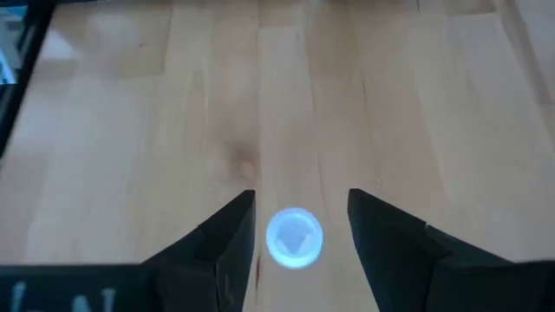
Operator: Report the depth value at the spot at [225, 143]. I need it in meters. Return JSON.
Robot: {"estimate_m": 0.240}
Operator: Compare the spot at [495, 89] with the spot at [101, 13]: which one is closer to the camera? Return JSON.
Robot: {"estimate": "spot at [495, 89]"}
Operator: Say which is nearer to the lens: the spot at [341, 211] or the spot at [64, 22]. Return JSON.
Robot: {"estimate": "spot at [341, 211]"}
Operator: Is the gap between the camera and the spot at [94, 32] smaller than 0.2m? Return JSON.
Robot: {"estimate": false}
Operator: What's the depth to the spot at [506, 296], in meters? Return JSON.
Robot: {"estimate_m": 0.042}
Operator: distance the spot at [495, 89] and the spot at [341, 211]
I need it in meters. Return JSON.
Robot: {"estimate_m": 0.176}
